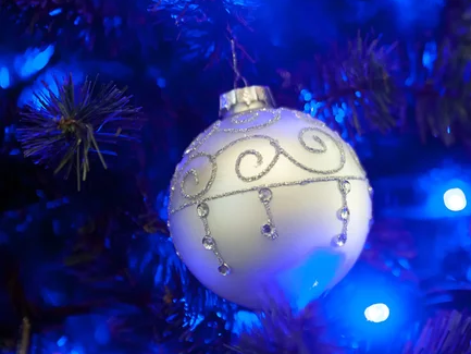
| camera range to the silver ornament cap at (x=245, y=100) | 0.393 meters |
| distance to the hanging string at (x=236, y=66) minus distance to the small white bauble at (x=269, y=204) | 0.058 meters |
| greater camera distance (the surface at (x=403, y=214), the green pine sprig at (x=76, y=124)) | the surface at (x=403, y=214) |
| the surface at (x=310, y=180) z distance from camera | 0.362 meters |
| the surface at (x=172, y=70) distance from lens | 0.456 meters |
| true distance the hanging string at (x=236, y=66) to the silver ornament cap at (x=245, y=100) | 0.028 meters |
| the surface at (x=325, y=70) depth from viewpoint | 0.439 meters |
